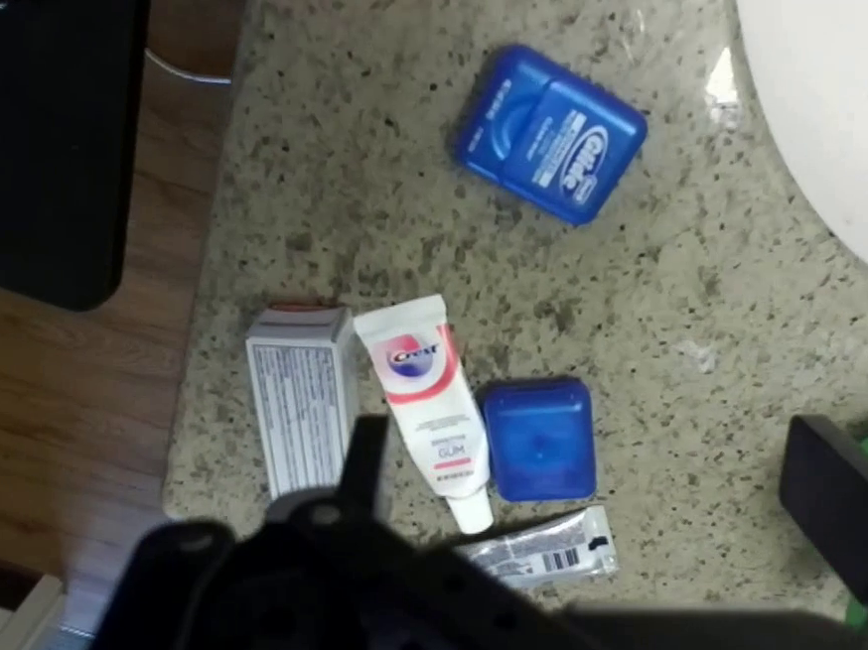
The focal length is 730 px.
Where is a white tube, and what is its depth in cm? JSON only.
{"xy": [430, 413], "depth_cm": 29.4}
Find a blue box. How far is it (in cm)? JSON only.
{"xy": [542, 443], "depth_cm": 28.4}
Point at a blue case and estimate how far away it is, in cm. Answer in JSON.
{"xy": [552, 135], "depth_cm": 22.7}
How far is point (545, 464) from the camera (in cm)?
28.9
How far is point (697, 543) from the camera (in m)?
0.321
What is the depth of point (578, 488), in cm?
29.5
